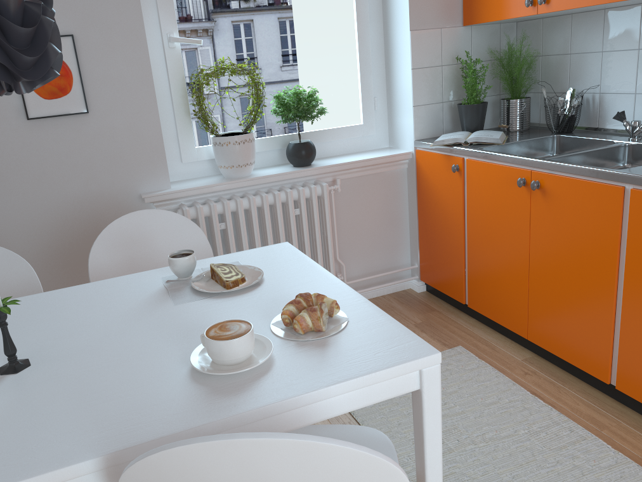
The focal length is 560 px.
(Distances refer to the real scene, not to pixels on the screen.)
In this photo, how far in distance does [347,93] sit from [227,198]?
2.95 feet

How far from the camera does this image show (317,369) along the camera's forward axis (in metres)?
1.02

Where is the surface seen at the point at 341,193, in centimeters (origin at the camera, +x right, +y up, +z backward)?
(11, 25, -300)

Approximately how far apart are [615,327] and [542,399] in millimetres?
384

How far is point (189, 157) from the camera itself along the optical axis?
279 centimetres

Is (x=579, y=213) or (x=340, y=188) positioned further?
(x=340, y=188)

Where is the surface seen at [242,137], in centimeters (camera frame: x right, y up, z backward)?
(-37, 49, -265)

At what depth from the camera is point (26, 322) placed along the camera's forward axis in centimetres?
134

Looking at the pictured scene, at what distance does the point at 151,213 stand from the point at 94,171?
27.3 inches

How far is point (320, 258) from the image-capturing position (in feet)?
9.46

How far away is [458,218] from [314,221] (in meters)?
0.71

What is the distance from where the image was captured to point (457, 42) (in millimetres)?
2947

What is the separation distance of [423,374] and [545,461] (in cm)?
107

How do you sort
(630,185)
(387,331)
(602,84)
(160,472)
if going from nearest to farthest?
1. (160,472)
2. (387,331)
3. (630,185)
4. (602,84)

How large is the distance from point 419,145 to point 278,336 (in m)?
2.01

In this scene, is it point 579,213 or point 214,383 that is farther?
point 579,213

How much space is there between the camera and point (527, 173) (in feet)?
7.47

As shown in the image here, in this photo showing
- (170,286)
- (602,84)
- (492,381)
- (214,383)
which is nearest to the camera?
(214,383)

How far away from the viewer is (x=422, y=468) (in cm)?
112

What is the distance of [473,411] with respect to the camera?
2.13m

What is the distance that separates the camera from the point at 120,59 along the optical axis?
7.90ft

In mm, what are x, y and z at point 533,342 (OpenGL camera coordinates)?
(910, -435, -2448)

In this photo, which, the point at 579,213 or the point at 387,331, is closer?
the point at 387,331
